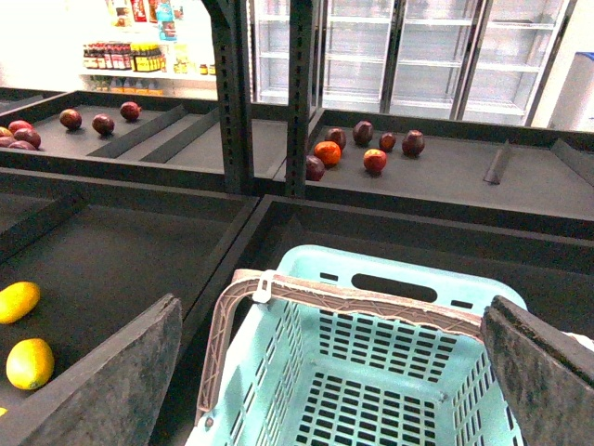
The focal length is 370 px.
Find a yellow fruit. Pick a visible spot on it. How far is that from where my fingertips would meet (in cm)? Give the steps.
Where the fingertips would meet: at (328, 305), depth ≈ 10.2 cm
Yellow fruit: at (30, 362), depth ≈ 51.5 cm
Ahead = object depth - fingertip depth = 51.5 - 10.2 = 41.3 cm
Right of the fingertips ≈ -38.3 cm
Down from the fingertips ≈ 16.9 cm
Distance = sqrt(ahead^2 + right^2 + down^2) = sqrt(41.3^2 + (-38.3)^2 + 16.9^2) = 58.8 cm
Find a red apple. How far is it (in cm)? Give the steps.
Position in the image: (374, 158)
Edge pixels: (374, 149), (374, 174)
Span in pixels = 174 - 149 = 25 px
Physical span ≈ 8.0 cm
Depth = focal length * physical span / span in pixels = 370 * 8.0 / 25 = 118.4 cm
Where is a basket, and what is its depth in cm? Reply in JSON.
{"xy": [314, 375], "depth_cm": 54.4}
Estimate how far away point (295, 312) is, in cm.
49.5
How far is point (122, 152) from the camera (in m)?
1.318
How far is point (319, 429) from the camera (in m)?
0.480
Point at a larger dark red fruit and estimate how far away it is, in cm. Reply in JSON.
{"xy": [104, 124], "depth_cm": 140.6}
